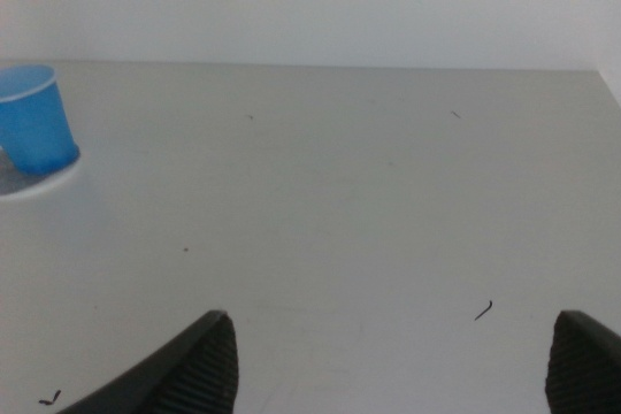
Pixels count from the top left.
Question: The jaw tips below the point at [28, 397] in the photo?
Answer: No

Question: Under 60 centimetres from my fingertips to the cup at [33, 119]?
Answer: Yes

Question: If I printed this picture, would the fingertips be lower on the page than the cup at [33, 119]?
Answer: Yes

